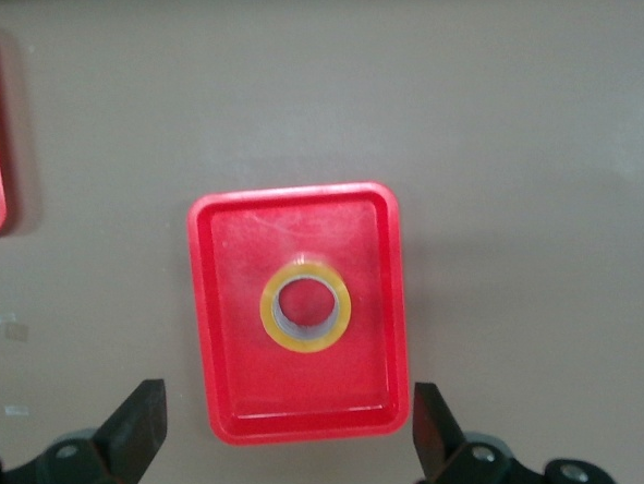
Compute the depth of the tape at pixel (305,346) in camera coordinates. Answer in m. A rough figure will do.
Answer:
0.52
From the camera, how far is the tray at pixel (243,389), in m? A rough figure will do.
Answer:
0.58
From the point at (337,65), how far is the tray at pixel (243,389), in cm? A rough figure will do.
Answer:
45
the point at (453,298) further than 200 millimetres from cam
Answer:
yes
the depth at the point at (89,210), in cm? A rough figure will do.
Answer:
56
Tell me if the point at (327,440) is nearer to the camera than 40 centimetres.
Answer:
no
